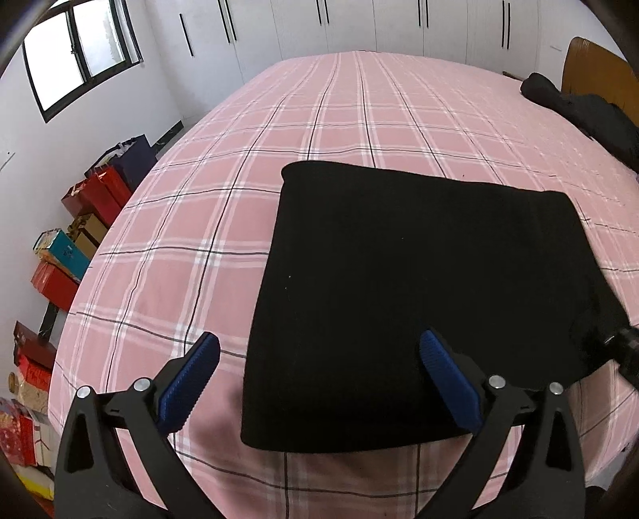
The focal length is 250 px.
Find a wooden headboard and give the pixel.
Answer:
(595,64)

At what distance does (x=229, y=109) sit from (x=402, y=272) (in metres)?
0.558

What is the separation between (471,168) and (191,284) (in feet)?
1.119

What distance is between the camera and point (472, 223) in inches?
6.97

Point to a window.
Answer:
(80, 52)

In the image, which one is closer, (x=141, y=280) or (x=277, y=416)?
(x=277, y=416)

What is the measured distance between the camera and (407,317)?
0.446 ft

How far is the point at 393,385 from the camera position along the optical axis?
111 millimetres

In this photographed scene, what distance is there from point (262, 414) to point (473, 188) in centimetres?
25.5

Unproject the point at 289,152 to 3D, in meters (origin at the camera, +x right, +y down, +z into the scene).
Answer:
(-0.037, -0.145, 0.303)

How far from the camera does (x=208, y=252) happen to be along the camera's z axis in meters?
0.215

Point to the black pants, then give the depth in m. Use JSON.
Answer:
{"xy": [423, 288], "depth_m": 0.147}

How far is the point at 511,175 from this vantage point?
24.2cm

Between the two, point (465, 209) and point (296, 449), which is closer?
point (296, 449)

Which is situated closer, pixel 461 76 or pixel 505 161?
pixel 505 161

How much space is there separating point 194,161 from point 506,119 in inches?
25.05

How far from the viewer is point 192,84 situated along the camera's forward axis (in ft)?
5.373

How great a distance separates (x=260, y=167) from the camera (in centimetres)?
28.8

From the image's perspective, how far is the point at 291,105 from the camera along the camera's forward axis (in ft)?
1.389

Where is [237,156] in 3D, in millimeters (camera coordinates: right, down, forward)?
(-115, -149, 315)

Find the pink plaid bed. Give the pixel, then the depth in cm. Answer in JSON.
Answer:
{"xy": [344, 120], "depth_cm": 35.0}
